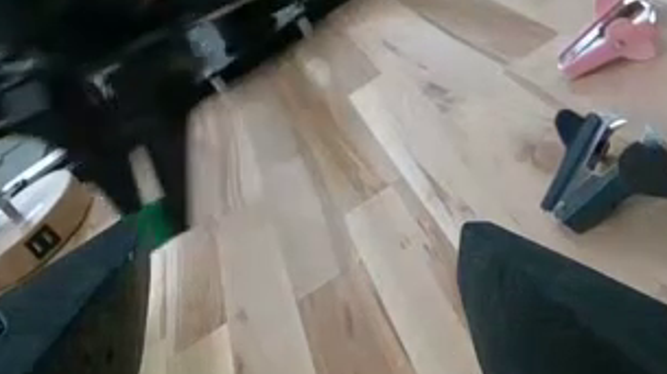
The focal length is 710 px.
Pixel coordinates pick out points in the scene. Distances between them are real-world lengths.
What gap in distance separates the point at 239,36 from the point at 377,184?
14.20 inches

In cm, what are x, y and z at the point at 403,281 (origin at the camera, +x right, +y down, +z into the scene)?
(3.4, 4.7, 36.8)

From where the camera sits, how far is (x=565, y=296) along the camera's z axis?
0.085m

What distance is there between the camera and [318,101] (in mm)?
591

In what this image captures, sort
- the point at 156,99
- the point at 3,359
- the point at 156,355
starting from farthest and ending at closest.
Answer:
the point at 156,355 > the point at 156,99 > the point at 3,359

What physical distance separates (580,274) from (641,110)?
0.310m

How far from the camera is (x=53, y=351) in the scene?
0.209 feet

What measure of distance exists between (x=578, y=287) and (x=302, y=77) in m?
0.577

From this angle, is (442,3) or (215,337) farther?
(442,3)

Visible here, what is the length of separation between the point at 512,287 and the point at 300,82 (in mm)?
562

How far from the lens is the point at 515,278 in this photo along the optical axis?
94 millimetres

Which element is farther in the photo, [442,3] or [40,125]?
[442,3]

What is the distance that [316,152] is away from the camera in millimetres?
525

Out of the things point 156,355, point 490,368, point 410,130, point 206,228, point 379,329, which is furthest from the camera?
point 206,228

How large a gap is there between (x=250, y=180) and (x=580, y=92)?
0.250 meters

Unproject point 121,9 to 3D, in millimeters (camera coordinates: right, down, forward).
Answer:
(-89, -74, 284)

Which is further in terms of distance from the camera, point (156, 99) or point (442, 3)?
point (442, 3)

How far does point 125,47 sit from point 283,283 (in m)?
0.184

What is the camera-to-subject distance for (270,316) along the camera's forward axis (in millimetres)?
405

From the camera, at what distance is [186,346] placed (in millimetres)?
424

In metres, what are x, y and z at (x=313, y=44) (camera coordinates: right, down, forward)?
(-0.021, -0.142, 0.703)

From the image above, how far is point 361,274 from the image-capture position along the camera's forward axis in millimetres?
390

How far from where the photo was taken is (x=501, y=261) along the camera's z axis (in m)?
0.096
